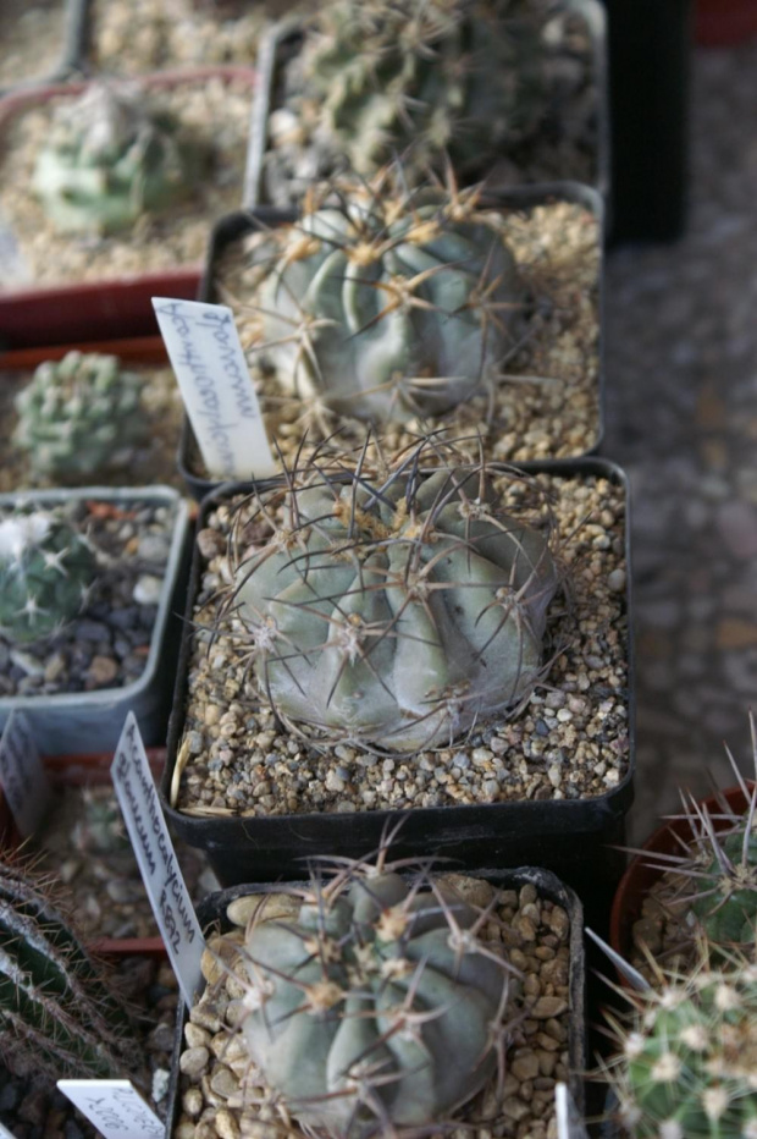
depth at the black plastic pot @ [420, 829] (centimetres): 37.8
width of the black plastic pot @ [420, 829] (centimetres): 9.0
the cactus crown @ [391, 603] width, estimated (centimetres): 6.0
